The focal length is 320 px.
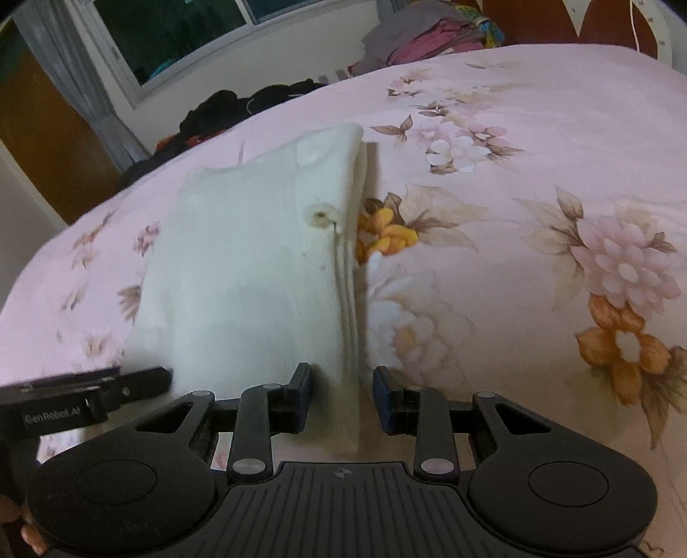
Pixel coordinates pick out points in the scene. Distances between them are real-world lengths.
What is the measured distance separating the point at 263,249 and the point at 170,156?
122.2 centimetres

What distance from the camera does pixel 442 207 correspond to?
224 mm

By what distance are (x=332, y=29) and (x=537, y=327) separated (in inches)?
77.81

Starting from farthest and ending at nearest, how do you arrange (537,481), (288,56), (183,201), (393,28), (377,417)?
(288,56)
(393,28)
(183,201)
(377,417)
(537,481)

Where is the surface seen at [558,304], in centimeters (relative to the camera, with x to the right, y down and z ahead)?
(11.9, 0.4, 15.0)

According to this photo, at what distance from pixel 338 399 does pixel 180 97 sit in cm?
213.1

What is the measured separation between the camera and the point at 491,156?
0.242 m

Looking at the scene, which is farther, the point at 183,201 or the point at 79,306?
the point at 79,306

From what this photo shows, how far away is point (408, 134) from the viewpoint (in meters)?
0.302

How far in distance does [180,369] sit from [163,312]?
0.055 m

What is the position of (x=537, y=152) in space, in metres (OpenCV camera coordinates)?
(0.173, -0.129, 0.227)

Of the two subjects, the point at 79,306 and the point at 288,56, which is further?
the point at 288,56

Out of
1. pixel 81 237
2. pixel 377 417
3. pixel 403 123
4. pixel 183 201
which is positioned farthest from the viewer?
pixel 81 237

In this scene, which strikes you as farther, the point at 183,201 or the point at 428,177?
the point at 183,201

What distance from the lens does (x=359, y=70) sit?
1.343 m

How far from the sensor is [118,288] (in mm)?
303

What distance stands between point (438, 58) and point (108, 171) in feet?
7.547

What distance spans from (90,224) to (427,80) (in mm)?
675

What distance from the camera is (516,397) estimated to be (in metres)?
0.133

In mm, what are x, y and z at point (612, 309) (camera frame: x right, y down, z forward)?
(151, 7, 133)

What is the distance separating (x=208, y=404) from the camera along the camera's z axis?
3.29 inches

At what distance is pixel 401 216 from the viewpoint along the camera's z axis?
0.758 ft

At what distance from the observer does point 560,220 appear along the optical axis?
180 mm
